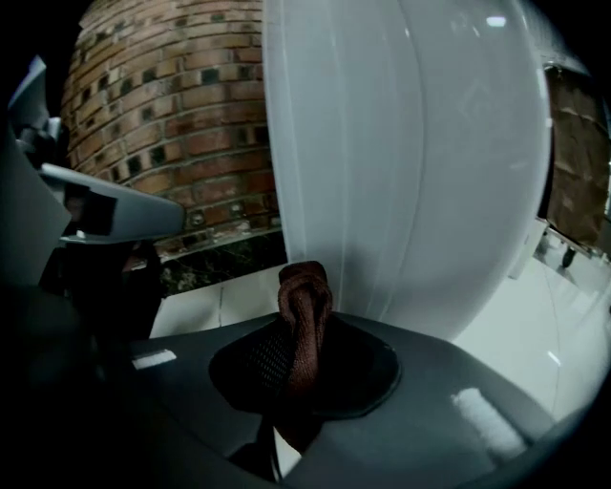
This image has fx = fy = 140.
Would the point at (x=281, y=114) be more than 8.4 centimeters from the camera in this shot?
Yes.
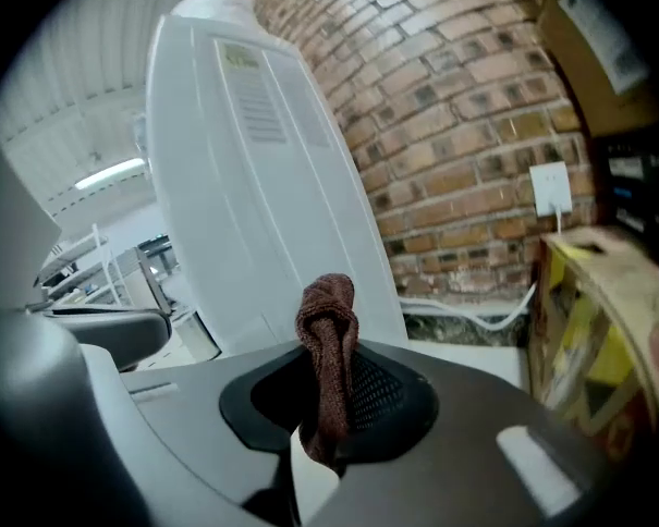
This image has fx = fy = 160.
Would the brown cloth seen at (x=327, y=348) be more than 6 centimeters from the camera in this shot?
Yes.
